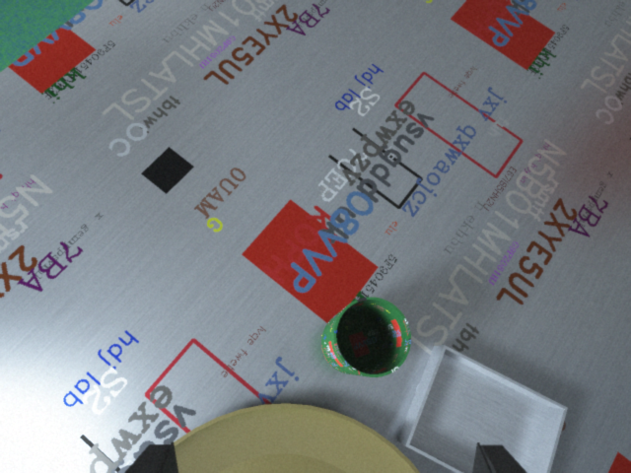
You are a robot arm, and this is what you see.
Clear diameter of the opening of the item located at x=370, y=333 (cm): 4.1
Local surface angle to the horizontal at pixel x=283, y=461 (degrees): 0
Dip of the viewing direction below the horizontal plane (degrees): 72
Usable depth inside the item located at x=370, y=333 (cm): 6.6
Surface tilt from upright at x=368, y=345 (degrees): 90
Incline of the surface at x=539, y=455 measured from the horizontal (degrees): 89
